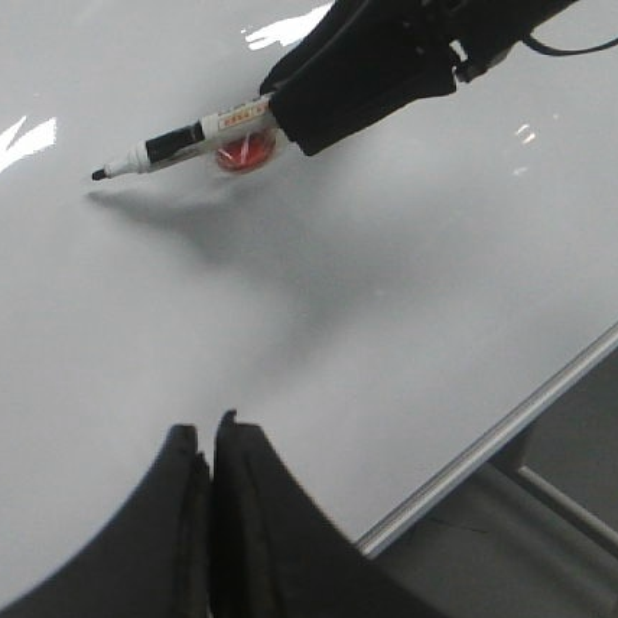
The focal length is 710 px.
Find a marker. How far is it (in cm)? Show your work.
Position in the image: (207, 136)
Edge pixels: (92, 178), (269, 110)
Apparent span = √((269 - 92)² + (178 - 110)²) = 190 px
Physical span ≈ 9.1 cm
Depth = focal length × physical span / apparent span = 710 × 9.1 / 190 = 34.0 cm
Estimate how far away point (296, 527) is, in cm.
8.7
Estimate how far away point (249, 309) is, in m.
0.392
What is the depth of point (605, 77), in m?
0.522
